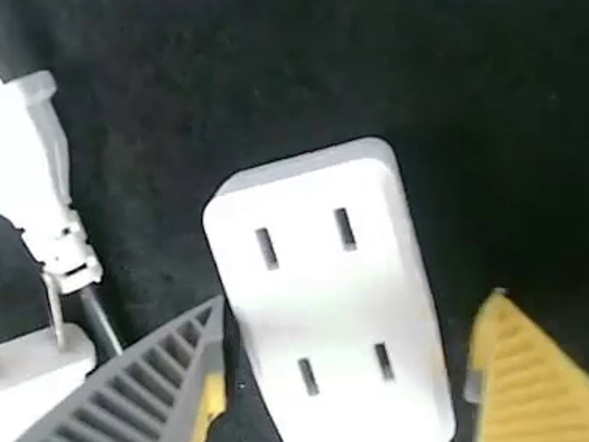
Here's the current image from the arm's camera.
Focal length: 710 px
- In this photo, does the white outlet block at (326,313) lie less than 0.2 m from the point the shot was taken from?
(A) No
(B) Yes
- B
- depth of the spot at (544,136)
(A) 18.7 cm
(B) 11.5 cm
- B
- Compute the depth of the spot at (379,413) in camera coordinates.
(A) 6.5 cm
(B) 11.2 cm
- B
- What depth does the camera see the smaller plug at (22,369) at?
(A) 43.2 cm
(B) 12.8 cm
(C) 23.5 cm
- B
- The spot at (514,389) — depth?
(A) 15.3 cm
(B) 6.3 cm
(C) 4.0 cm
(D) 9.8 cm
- D
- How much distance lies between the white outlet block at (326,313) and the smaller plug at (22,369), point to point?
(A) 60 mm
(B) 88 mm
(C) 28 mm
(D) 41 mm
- A
